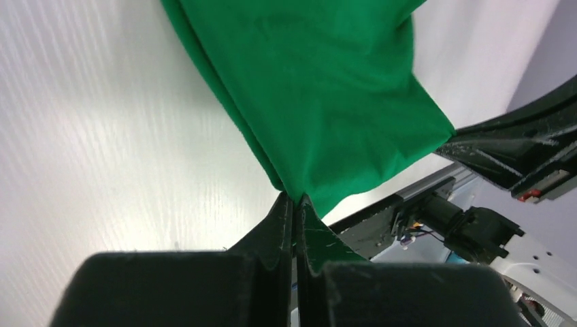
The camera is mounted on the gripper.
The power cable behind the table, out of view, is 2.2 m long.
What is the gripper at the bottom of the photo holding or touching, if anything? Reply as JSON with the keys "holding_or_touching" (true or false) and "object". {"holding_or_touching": true, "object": "green cloth"}
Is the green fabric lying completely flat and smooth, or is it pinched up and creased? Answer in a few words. Pinched up and creased
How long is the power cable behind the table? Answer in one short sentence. The power cable is 2.2 m long.
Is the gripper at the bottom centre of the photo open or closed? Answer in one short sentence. The gripper is closed, with its fingertips together.
What's the as-the-crow-flies distance from the spot at x=103, y=171 to the spot at x=333, y=295? Roughly is fine. Looks like 0.21m.
